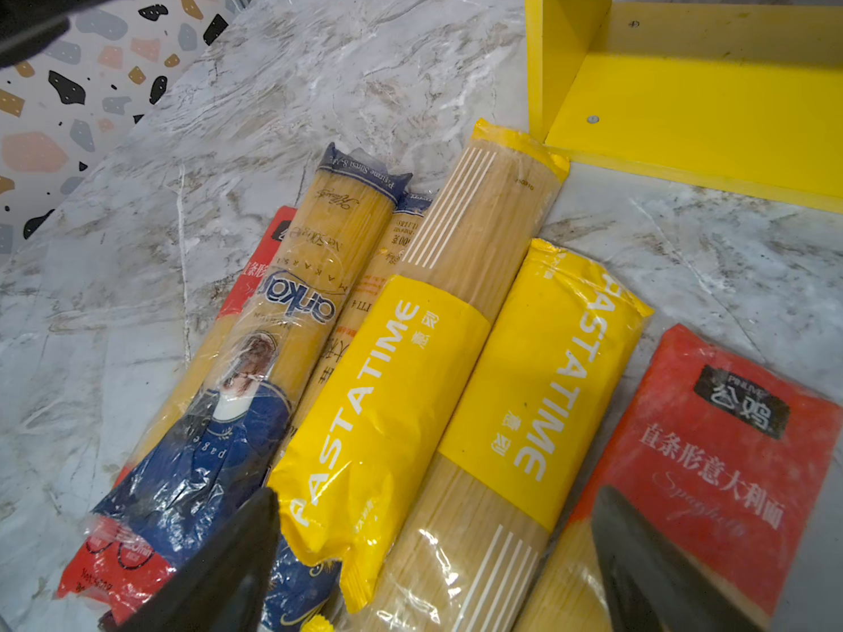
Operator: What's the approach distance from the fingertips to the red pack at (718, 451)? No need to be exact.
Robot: 0.07m
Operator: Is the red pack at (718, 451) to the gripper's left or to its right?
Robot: right
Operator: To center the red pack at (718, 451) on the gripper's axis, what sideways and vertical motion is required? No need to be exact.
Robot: 0.14m to the right; 0.06m down
